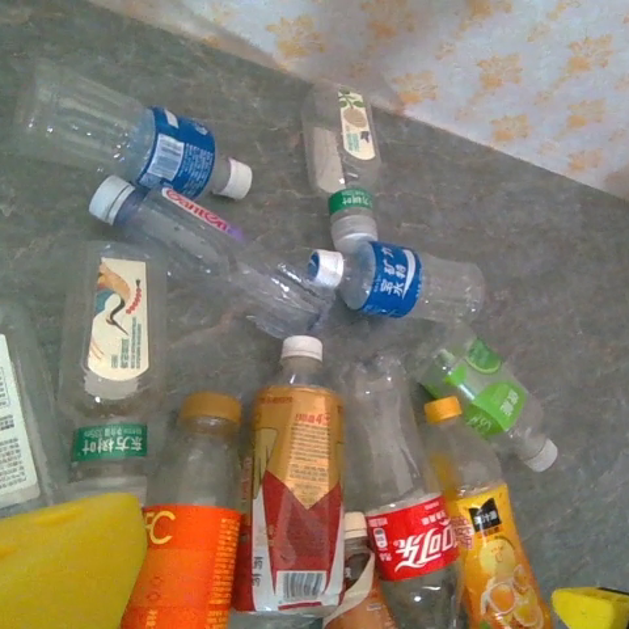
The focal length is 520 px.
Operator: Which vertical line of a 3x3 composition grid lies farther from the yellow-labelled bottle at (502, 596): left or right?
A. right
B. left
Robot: B
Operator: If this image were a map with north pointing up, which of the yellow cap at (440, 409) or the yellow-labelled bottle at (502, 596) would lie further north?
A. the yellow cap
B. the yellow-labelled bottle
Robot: A
